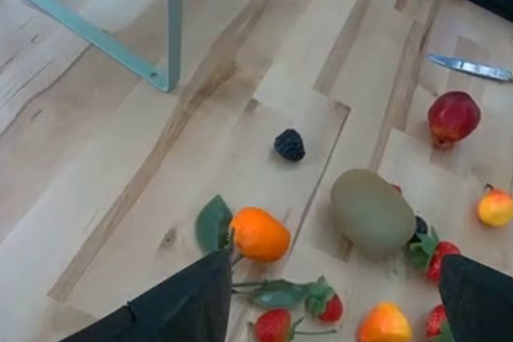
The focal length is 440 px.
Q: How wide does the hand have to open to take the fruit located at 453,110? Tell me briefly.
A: About 0.048 m.
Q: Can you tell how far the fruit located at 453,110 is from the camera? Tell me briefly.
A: 0.403 m, roughly.
